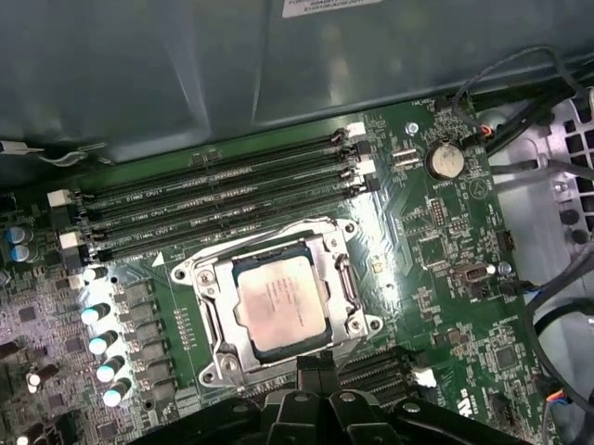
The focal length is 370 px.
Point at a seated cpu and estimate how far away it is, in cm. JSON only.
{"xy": [277, 296], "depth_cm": 19.0}
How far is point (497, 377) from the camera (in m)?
0.218
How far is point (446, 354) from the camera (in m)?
0.213
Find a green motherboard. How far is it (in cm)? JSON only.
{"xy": [430, 247], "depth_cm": 21.4}
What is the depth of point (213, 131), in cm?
18.4
